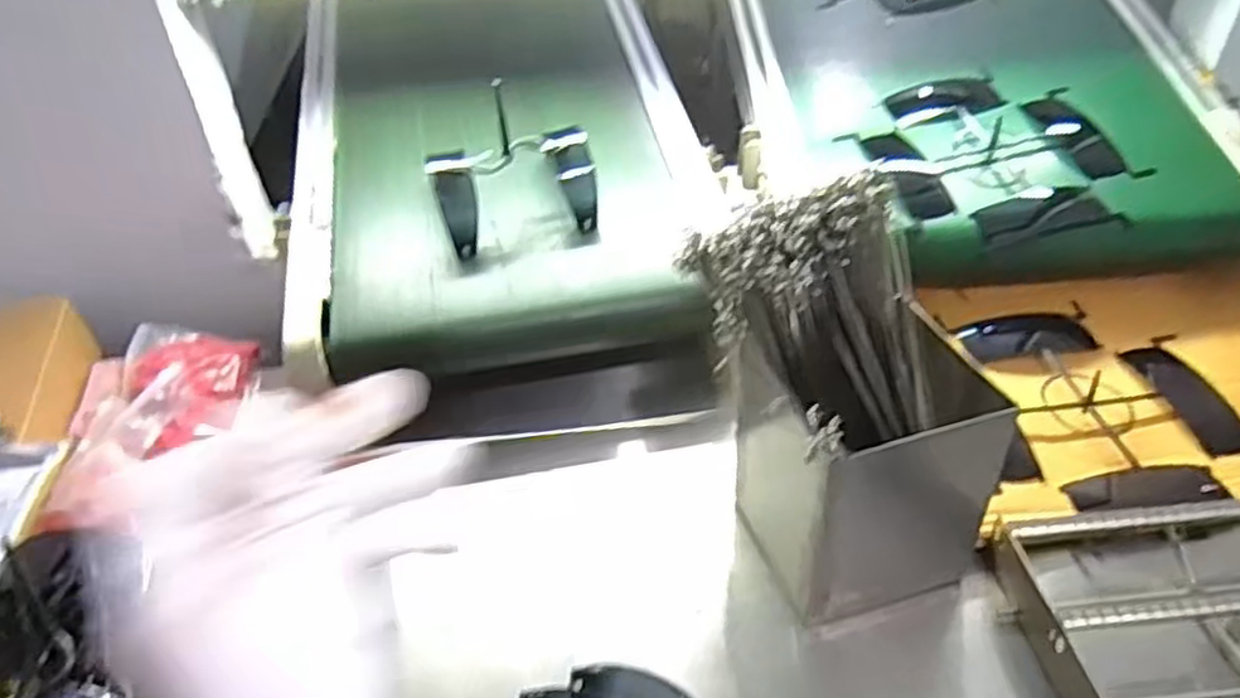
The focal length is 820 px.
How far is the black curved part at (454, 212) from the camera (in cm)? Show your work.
Edges: (437, 153), (474, 256)
Real size ≈ 12.1 cm
Size in pixels = √((474 - 437)² + (256 - 153)²) = 109 px
Depth = focal length × real size / size in pixels = 820 × 12.1 / 109 = 91.0 cm
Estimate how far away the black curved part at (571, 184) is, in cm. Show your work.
Edges: (561, 128), (587, 234)
Real size ≈ 12.2 cm
Size in pixels = √((587 - 561)² + (234 - 128)²) = 109 px
Depth = focal length × real size / size in pixels = 820 × 12.2 / 109 = 91.8 cm
